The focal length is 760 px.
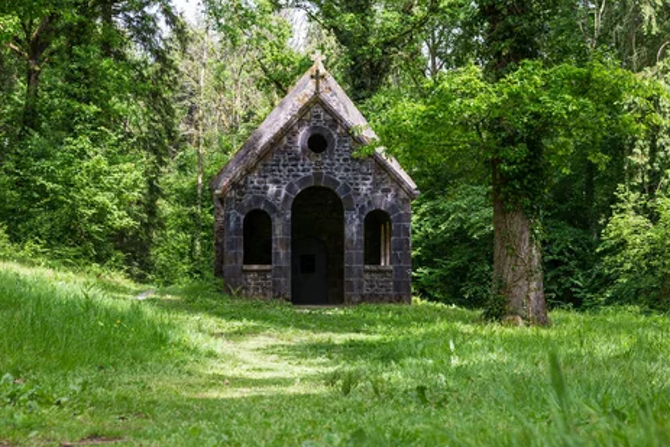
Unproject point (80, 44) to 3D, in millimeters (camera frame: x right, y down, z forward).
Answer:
(-9071, -6391, 26702)

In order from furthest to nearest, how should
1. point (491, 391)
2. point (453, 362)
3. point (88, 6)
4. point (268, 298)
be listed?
point (88, 6) > point (268, 298) > point (453, 362) > point (491, 391)

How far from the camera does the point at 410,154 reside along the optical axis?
555 inches

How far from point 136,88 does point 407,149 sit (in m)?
16.9

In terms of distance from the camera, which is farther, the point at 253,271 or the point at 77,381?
the point at 253,271

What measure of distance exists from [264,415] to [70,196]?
2065 cm

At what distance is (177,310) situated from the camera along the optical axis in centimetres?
1620

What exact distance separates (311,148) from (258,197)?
7.49 ft

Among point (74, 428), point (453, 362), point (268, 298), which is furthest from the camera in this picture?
point (268, 298)

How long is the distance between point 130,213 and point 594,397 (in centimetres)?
2681

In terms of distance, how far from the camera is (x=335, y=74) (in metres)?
30.5

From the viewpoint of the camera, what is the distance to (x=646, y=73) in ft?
73.5

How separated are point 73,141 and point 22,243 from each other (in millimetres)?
3775

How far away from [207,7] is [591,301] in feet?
50.8

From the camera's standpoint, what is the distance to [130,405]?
5.99 meters

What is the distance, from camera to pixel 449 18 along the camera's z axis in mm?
25842

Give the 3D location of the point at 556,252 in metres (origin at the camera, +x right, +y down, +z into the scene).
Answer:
(7.89, 1.03, 27.12)

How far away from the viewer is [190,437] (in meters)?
4.41

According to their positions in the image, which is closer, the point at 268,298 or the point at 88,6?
the point at 268,298

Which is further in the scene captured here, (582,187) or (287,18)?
(287,18)

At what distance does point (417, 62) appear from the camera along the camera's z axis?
28918 millimetres

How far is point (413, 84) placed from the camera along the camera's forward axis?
103 feet

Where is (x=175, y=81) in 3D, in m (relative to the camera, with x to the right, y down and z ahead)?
(-6.69, -5.96, 31.59)
